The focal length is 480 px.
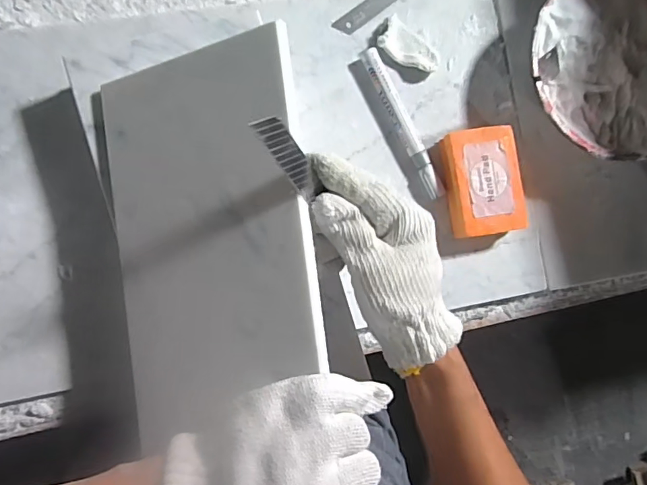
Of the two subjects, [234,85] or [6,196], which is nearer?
[234,85]

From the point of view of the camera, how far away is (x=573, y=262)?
460 millimetres

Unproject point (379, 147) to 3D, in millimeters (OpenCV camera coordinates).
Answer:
(51, -87, 435)

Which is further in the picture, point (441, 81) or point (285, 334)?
point (441, 81)

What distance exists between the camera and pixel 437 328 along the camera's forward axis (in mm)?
293

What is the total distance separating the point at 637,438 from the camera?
4.377ft

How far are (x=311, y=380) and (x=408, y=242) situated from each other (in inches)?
4.01

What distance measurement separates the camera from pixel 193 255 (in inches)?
12.49

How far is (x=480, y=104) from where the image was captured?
44.9 cm

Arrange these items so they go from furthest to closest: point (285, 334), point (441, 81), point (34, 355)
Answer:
point (441, 81), point (34, 355), point (285, 334)

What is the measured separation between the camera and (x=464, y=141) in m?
0.41

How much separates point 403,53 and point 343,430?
0.33 metres

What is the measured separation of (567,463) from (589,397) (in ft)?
0.61

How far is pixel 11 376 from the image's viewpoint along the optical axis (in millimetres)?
386

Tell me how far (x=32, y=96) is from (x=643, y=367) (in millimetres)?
1500

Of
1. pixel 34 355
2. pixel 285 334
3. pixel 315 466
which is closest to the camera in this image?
pixel 315 466

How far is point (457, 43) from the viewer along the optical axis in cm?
44.8

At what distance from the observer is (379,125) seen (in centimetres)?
43.5

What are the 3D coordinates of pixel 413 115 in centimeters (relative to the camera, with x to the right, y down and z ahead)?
(8.3, -11.7, 43.9)

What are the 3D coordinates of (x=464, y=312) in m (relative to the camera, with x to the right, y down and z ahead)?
(0.133, 0.066, 0.450)

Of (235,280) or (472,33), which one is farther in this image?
(472,33)

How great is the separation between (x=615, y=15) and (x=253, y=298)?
0.39m

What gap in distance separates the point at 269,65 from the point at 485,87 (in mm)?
250
